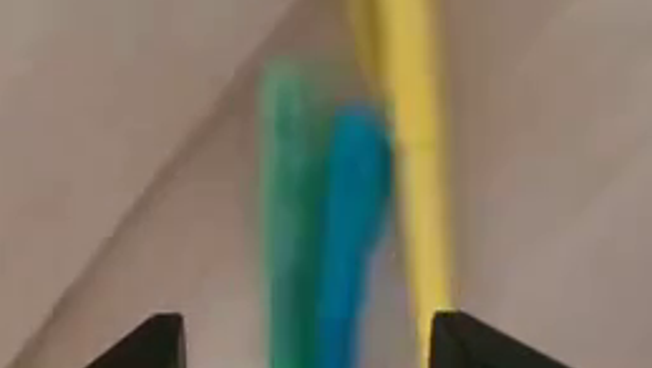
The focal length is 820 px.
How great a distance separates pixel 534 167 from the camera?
7.60 inches

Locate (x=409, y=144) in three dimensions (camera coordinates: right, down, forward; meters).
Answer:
(0.018, -0.009, 0.185)

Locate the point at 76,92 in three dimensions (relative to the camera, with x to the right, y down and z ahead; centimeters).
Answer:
(-6.0, -2.2, 19.1)

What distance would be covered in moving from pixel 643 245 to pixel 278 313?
86 mm

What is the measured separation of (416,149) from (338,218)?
23mm

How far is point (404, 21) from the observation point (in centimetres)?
17.8

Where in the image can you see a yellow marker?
(399,109)

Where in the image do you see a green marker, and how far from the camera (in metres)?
[285, 245], 0.195 metres

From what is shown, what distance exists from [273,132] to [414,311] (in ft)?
0.18

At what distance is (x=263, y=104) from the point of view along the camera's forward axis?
191 mm

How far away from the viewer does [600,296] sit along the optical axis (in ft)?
0.65

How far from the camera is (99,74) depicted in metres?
0.19

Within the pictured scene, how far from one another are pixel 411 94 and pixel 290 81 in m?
0.03

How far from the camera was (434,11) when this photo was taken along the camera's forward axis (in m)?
0.18

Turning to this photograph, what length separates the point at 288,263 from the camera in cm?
19.6

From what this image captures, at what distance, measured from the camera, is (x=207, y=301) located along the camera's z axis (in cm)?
20.1

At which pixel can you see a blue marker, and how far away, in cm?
(348, 268), 19.1 cm
